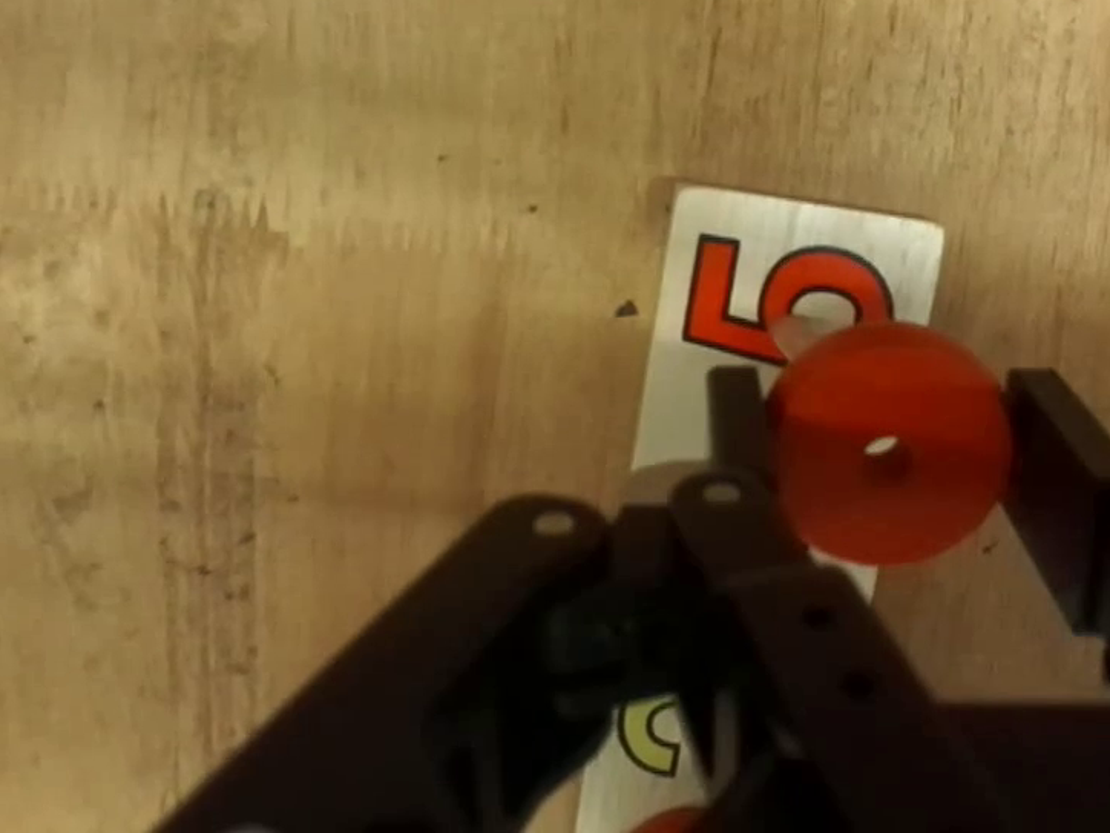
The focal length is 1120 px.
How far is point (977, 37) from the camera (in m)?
0.22
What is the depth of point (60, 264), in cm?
22.0
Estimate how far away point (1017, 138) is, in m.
0.23
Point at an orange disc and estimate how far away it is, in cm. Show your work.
Location: (894, 444)
Endpoints: (878, 322), (905, 561)
Size in pixels = √((905 - 878)² + (561 - 322)²) = 241 px
True size ≈ 3.5 cm
Distance = focal length × true size / size in pixels = 1120 × 3.5 / 241 = 16.3 cm
